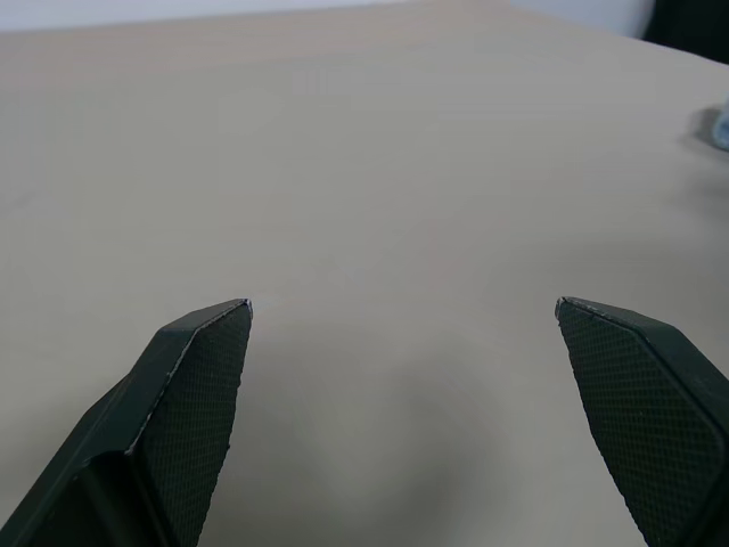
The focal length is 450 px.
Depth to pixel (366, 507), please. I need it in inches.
4.4 inches
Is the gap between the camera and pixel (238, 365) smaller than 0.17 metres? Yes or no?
yes
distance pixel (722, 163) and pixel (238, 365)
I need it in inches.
14.9 inches
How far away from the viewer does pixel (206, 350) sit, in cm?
7.8 centimetres
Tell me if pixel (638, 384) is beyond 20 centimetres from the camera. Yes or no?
no
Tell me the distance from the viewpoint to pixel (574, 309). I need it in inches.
3.7 inches
